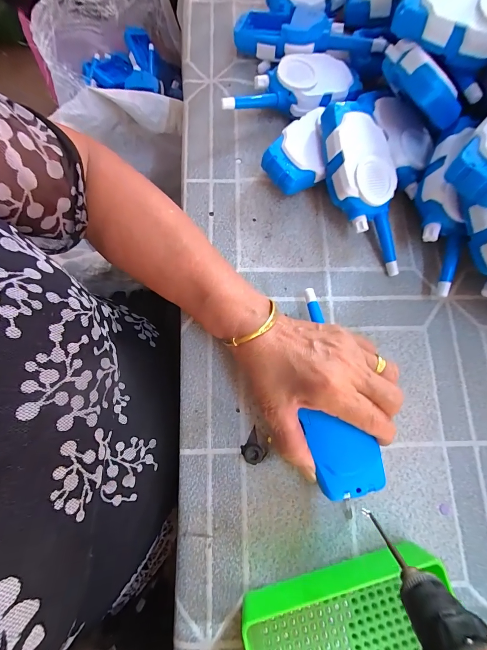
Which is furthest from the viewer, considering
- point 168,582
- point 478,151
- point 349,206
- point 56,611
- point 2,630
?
point 168,582

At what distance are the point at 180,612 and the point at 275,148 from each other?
0.40m

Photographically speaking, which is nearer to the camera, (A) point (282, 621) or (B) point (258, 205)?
(A) point (282, 621)

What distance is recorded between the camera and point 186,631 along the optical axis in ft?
0.71

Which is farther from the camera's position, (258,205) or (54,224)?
(258,205)

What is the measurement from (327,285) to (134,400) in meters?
0.21

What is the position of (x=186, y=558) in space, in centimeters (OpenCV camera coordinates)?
(-4.6, 18.6, 22.7)

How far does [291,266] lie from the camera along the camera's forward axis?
285 millimetres

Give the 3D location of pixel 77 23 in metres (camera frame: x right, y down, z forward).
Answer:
(-0.264, -0.481, 0.454)

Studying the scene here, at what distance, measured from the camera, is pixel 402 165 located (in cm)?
26.8

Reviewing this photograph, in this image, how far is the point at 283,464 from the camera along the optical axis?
0.793 feet

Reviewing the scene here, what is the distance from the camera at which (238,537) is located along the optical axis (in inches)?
9.11

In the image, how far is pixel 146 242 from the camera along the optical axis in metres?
0.23

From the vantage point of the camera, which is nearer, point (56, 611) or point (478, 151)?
point (56, 611)

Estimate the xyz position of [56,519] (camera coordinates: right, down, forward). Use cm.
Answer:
(-10.0, 10.4, 15.2)

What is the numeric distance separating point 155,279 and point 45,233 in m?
0.09

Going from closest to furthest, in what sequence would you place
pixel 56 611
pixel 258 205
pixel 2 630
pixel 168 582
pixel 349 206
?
pixel 2 630
pixel 56 611
pixel 349 206
pixel 258 205
pixel 168 582

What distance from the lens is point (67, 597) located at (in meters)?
0.15

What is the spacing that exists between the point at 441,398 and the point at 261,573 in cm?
21.1

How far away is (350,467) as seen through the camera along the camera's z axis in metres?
0.21

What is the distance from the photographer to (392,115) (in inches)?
10.72

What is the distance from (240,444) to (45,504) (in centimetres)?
13.9

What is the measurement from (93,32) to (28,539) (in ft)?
2.30
